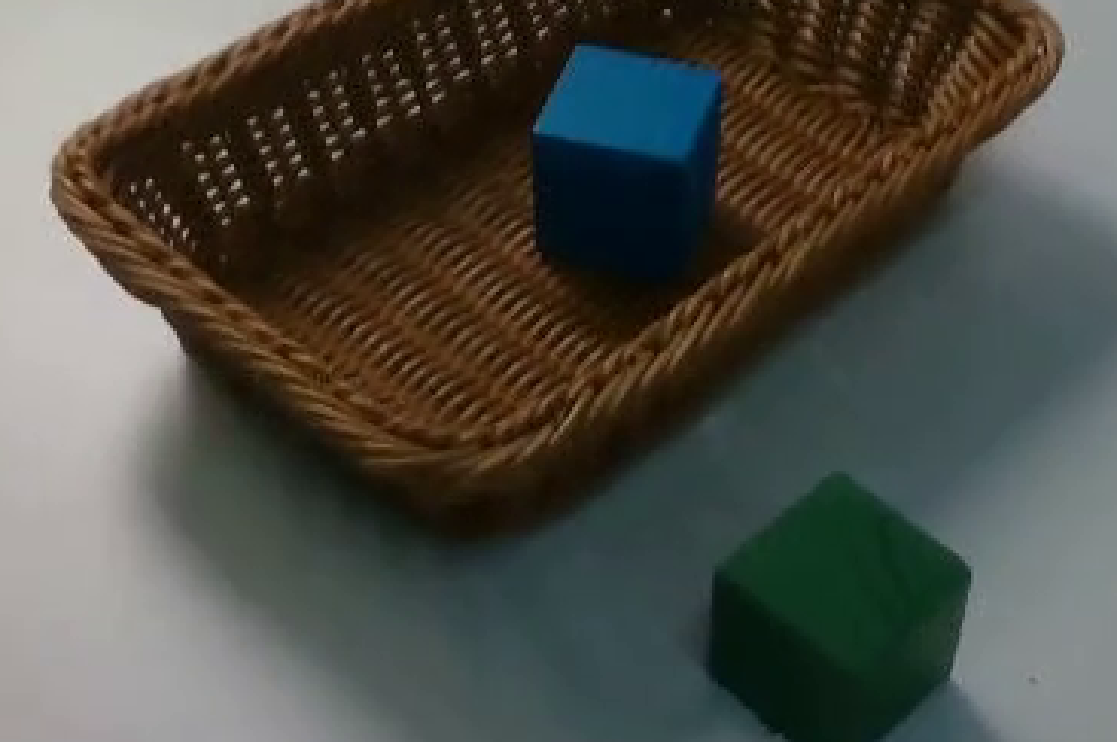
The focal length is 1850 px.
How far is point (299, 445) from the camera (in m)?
0.577
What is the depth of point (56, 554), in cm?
54.5
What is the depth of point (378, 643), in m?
0.529
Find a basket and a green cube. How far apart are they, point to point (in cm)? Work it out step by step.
Basket: pixel (281, 360), depth ≈ 50.4 cm
Green cube: pixel (841, 618), depth ≈ 47.8 cm
Offset in the image plane ≈ 16.4 cm
Depth offset = 50.4 − 47.8 = 2.6 cm
Distance = √(offset in the image plane² + depth offset²) = √(16.4² + 2.6²) = 16.6 cm
